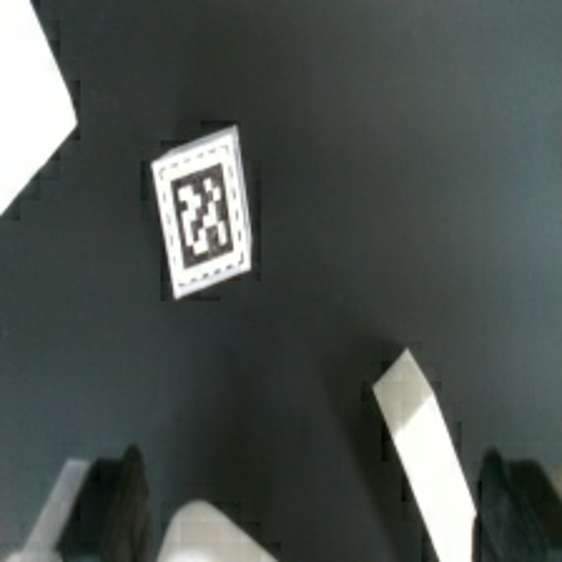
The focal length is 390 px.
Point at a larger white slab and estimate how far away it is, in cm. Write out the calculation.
Location: (407, 405)
Edges: (404, 469), (453, 450)
Size in pixels = sqrt((453 - 404)**2 + (469 - 450)**2) = 53 px
Actual size ~ 2.2 cm
Distance = focal length * actual size / size in pixels = 390 * 2.2 / 53 = 16.2 cm
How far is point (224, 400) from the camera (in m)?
0.20
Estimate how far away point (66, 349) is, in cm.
18.7
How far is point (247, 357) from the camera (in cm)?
19.4
